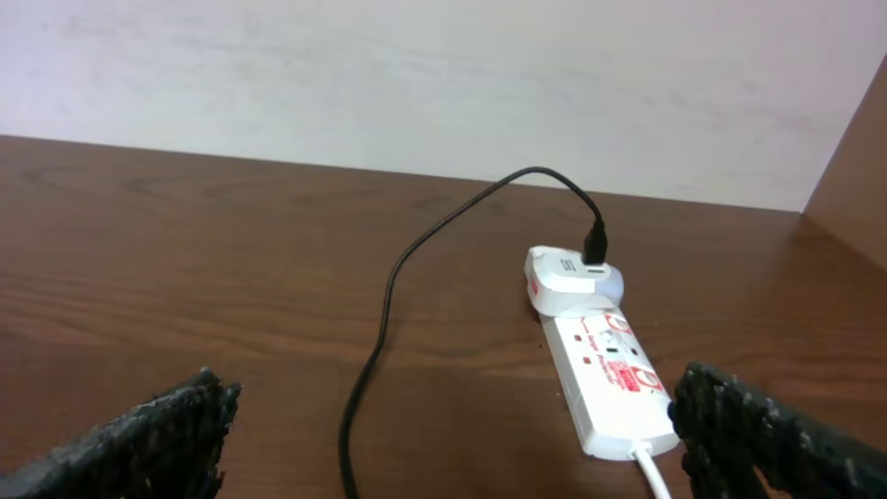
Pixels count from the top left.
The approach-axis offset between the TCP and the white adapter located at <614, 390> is 0.154 m.
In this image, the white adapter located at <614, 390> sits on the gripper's right.
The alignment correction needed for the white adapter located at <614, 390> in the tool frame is 0.112 m to the right and 0.132 m down.
